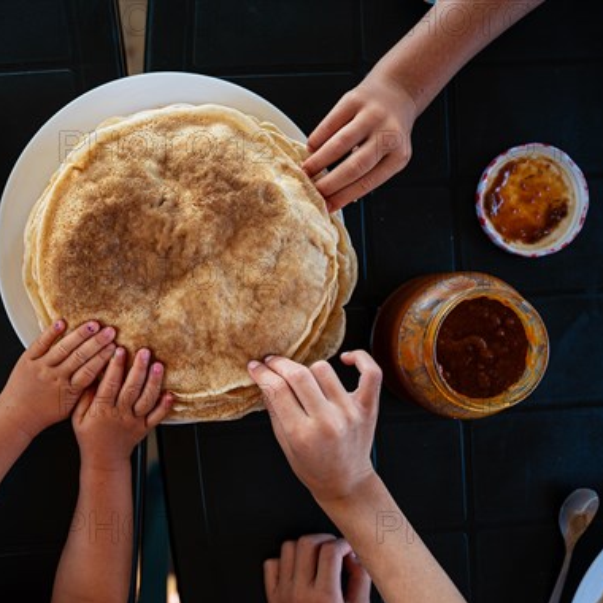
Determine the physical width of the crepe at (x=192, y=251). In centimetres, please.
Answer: 22.7 centimetres or so.
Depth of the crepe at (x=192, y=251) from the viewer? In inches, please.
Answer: It's roughly 22.4 inches from the lens.
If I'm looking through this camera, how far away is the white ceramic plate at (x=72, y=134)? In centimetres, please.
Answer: 62.4 centimetres.
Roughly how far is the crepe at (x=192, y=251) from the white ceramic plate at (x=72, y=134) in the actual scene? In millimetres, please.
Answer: 143 millimetres
